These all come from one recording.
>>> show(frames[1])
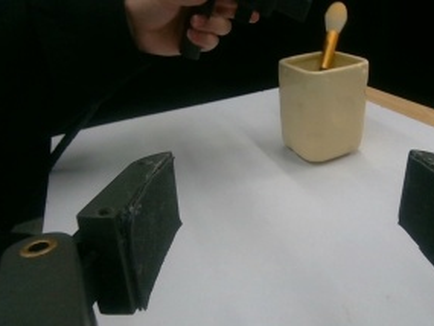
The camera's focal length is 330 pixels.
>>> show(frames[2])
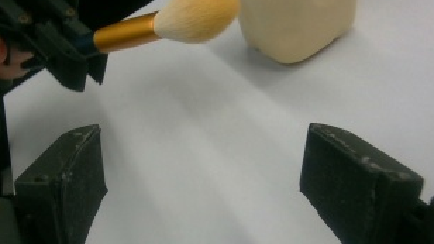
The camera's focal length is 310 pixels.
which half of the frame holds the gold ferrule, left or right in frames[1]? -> right
